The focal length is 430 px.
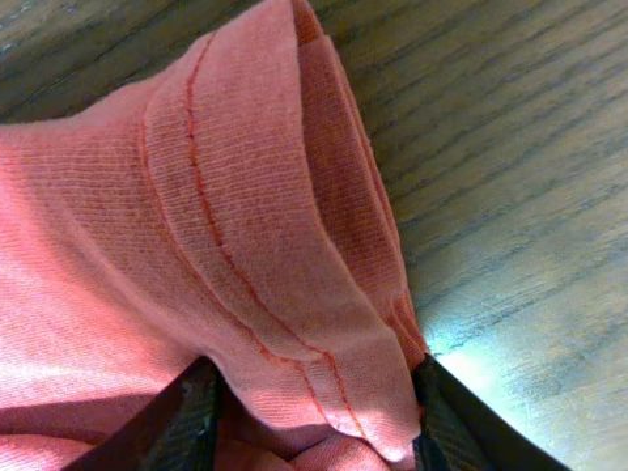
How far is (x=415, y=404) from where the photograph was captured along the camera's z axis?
8.7 centimetres

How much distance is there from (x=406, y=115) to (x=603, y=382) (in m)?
0.081

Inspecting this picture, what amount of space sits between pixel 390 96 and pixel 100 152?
5.0 centimetres

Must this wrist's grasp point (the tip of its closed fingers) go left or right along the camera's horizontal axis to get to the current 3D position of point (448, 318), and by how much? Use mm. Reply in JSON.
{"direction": "right", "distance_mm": 31}

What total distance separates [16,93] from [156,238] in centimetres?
3.9

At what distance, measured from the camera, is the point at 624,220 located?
85 millimetres

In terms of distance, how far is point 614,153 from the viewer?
8.0cm

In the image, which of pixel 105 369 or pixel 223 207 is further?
pixel 105 369

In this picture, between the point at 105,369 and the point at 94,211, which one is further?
the point at 105,369

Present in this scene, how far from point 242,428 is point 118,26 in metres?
0.089

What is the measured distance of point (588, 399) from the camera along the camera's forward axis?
0.337 feet

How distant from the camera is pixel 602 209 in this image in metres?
0.084

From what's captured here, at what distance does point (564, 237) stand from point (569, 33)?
3.9 cm

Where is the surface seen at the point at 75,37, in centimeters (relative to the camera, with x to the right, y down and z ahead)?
(-4.2, -3.5, 7.3)

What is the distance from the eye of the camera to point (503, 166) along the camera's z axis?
81mm

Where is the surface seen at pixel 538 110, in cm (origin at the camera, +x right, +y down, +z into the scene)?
(4.1, -2.3, 7.7)

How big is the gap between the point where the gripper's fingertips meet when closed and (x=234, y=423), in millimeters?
21

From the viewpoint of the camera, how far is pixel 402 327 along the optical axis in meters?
0.090

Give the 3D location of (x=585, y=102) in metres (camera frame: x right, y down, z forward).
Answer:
(0.049, -0.024, 0.076)

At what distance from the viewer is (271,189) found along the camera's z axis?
6.8 centimetres

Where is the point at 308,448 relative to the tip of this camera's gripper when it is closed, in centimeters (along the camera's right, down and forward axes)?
(0.0, 1.7, 0.7)

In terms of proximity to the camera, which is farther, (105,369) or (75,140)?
(105,369)

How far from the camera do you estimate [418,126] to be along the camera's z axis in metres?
0.078
